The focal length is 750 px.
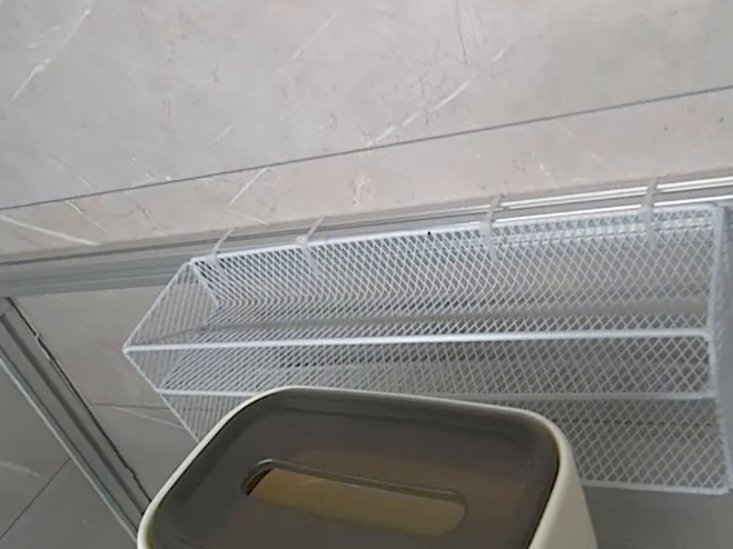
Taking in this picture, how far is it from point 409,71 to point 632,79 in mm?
143

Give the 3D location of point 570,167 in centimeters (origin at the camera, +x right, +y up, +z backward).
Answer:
(13.5, 6.4, -48.7)

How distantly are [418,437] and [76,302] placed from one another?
1.923ft

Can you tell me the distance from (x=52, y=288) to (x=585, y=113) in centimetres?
55.6

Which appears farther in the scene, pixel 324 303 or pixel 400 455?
pixel 324 303

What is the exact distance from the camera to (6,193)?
76.0 cm

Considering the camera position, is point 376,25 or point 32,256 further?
point 32,256

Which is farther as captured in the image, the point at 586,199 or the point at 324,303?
the point at 324,303

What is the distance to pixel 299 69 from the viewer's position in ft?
1.764

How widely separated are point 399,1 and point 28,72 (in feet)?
1.126

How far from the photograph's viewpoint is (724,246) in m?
0.413

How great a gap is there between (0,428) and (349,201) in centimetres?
54.3

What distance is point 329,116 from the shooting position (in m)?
0.548

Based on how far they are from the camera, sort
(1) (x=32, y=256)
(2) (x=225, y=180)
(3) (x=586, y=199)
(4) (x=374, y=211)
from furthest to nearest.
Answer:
1. (1) (x=32, y=256)
2. (2) (x=225, y=180)
3. (4) (x=374, y=211)
4. (3) (x=586, y=199)

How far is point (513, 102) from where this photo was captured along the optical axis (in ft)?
1.575

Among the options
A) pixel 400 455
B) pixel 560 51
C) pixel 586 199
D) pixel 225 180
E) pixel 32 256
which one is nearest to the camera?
pixel 400 455

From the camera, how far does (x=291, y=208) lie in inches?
24.11

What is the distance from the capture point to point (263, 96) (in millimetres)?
565

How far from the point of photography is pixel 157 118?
62.1cm

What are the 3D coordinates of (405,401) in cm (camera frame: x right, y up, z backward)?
(2.0, -5.8, -35.7)

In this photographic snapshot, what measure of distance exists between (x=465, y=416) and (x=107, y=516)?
785mm

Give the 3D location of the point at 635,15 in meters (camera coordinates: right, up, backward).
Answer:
(0.152, 0.134, -0.418)

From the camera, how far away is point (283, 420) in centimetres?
37.8
